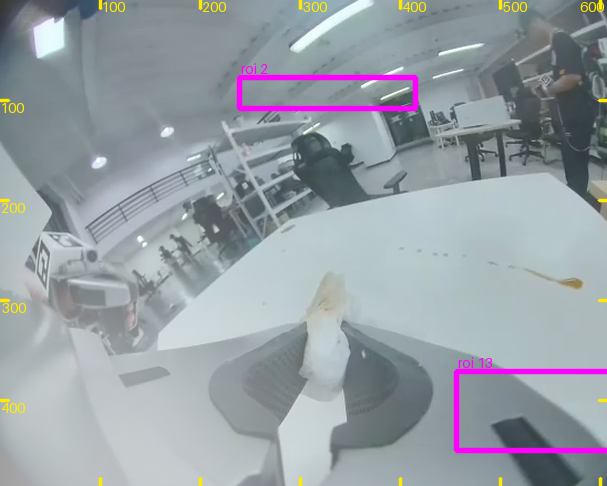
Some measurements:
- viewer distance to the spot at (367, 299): 16.7cm
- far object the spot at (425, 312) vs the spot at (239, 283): the spot at (239, 283)
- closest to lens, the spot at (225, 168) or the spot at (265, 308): the spot at (265, 308)
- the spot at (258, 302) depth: 27.5cm
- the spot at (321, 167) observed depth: 90.8cm
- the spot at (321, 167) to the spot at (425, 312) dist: 93.3cm
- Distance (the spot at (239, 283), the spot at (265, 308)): 16.3cm
